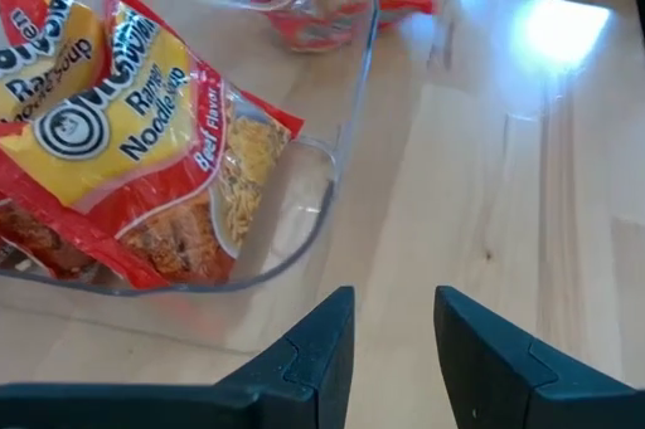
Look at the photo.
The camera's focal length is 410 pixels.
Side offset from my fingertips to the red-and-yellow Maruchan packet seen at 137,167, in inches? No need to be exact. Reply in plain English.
Close to 4 inches left.
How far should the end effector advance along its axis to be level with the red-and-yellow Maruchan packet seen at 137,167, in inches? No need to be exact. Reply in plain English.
Around 3 inches forward.
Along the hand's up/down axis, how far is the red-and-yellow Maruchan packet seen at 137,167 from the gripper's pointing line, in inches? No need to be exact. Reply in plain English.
Estimate: 1 inch up.
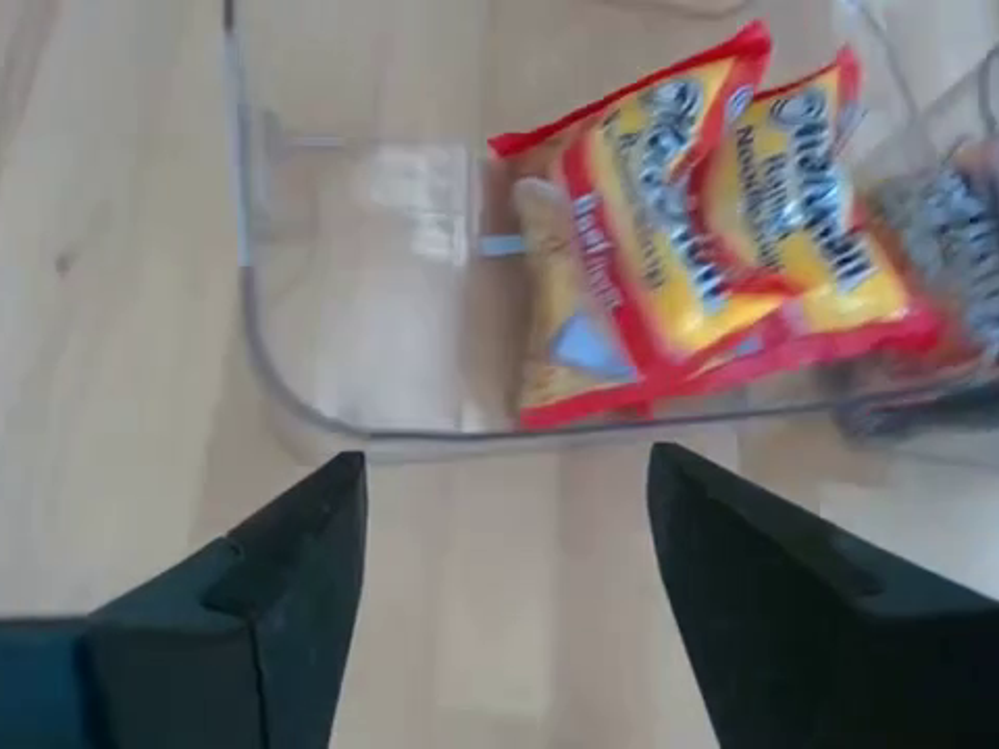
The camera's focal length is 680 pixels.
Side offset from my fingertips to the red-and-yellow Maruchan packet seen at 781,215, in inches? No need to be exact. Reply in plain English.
Close to 4 inches right.
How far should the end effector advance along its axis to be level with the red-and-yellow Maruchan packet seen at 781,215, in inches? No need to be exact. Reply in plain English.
Around 6 inches forward.
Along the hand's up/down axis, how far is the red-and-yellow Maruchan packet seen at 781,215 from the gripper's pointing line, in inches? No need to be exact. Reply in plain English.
Estimate: 1 inch up.
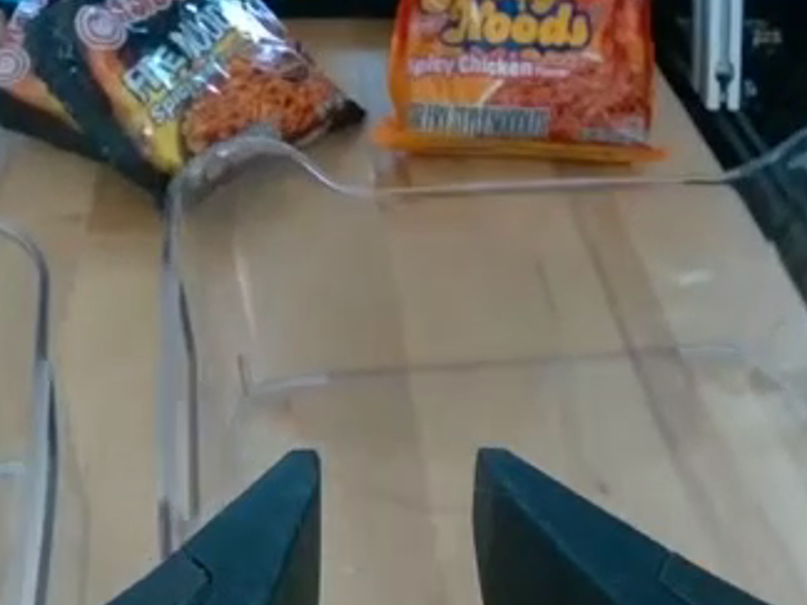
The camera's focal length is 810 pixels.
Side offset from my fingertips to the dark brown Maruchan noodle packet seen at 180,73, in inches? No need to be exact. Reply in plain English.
Close to 3 inches left.
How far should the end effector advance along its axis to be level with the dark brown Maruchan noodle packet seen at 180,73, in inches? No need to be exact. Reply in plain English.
Around 12 inches forward.
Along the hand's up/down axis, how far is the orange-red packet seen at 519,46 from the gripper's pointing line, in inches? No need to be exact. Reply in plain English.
Estimate: 2 inches up.
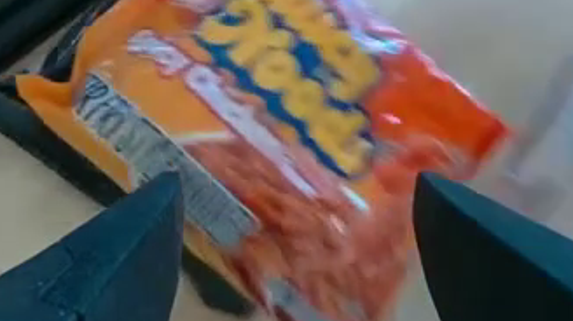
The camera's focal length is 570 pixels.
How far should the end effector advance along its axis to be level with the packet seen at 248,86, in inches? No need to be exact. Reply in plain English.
Around 3 inches forward.
